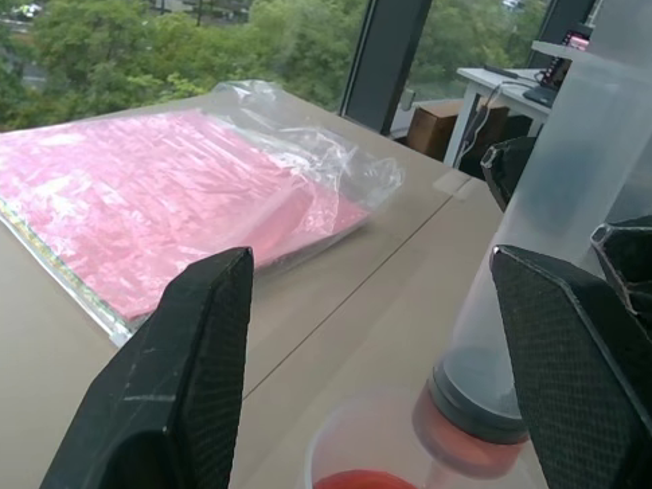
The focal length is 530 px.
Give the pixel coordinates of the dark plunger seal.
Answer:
[475,419]

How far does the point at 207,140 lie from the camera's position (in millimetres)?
567

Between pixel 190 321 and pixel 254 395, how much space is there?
0.879ft

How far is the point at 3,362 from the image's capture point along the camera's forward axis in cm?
29.5

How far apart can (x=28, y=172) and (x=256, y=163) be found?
8.21 inches

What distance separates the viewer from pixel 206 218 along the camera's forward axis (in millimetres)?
441

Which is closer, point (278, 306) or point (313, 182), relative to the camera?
point (278, 306)

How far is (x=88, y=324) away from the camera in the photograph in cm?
33.4

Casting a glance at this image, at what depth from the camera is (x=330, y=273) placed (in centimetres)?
45.8

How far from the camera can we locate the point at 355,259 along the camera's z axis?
0.485 metres

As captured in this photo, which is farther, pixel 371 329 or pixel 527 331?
pixel 371 329

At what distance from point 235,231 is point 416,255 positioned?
0.182m

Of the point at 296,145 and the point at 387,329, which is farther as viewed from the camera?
the point at 296,145

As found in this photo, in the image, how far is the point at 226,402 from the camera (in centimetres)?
7.5

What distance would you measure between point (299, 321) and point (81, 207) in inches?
7.52

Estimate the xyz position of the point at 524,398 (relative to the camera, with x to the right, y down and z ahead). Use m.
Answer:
(0.033, 0.026, 0.089)

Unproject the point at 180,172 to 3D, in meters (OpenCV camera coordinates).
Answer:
(-0.134, -0.067, 0.495)

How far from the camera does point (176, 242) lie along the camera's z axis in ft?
1.323
